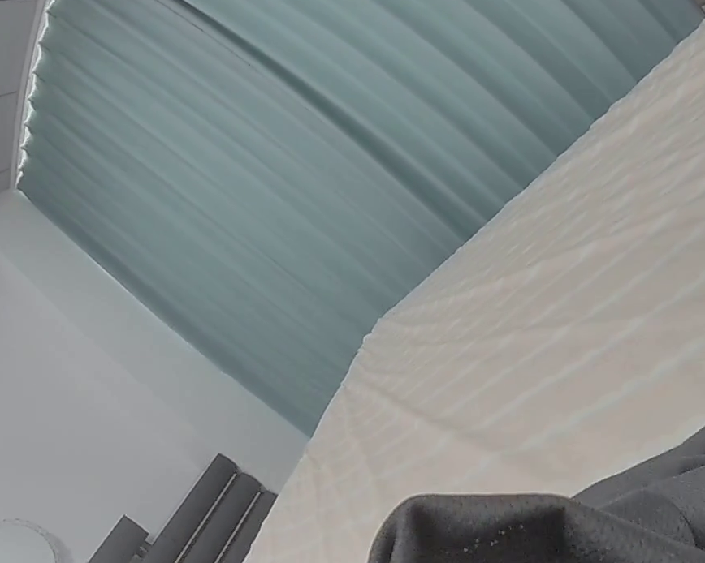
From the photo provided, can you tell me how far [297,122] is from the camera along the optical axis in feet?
5.854

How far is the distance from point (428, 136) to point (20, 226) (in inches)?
105.15

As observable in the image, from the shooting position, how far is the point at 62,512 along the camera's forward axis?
1813 millimetres

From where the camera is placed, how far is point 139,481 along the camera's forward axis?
2137mm

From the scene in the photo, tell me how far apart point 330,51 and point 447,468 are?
5.359 ft

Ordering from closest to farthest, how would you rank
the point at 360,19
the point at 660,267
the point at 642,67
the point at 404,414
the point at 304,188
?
the point at 660,267 → the point at 404,414 → the point at 642,67 → the point at 360,19 → the point at 304,188

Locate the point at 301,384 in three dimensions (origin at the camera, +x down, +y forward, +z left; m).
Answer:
(0.617, 2.493, 0.311)

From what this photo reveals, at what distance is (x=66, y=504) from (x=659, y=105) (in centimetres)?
293.2

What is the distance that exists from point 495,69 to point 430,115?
29.5 cm

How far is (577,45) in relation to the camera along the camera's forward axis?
1312mm

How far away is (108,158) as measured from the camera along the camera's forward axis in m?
2.209

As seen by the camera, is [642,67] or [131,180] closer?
[642,67]

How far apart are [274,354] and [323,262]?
0.731 metres

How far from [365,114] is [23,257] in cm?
231.4

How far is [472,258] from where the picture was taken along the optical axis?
1.147m

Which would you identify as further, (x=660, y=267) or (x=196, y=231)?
(x=196, y=231)

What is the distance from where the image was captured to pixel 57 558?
5.394ft

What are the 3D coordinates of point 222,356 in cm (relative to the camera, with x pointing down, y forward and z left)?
(46.6, 260.8, 83.4)

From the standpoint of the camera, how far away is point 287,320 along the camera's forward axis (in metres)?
2.300

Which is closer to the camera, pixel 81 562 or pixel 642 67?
pixel 642 67

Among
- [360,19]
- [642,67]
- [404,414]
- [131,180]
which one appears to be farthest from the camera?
[131,180]

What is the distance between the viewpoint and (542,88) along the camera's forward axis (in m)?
1.415

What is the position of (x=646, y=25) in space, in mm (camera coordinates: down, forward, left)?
(-932, 1190, -996)
